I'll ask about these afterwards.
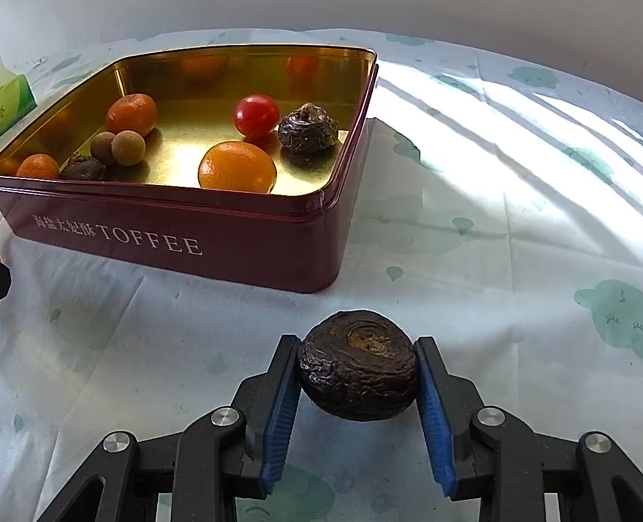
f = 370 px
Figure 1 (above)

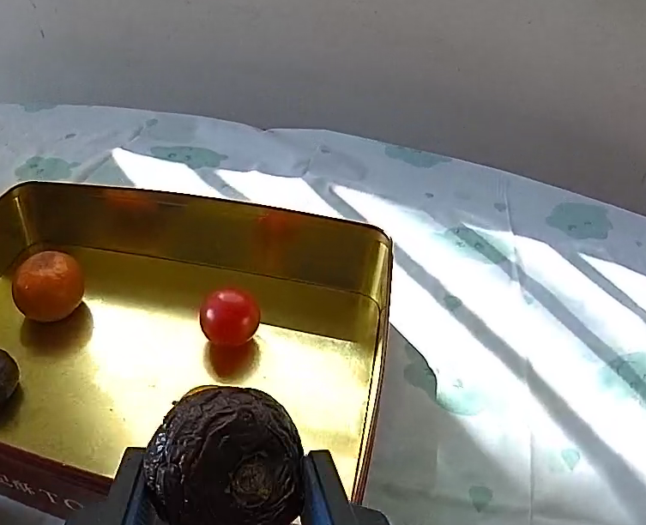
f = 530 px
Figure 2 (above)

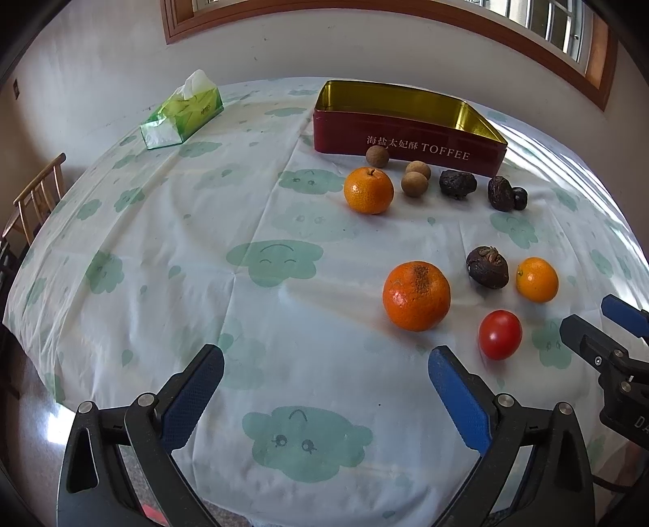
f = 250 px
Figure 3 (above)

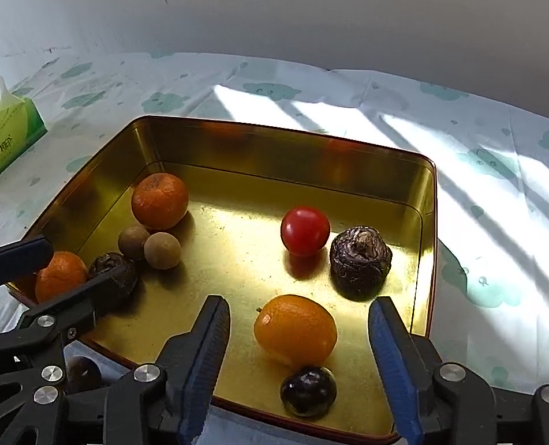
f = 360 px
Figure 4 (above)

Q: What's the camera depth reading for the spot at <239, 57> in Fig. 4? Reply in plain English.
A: 45.1 centimetres or so.
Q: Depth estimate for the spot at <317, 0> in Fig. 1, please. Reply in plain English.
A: It's about 49.6 centimetres away.
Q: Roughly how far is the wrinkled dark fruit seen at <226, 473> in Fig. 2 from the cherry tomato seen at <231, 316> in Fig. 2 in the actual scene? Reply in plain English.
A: That's roughly 16.0 centimetres.
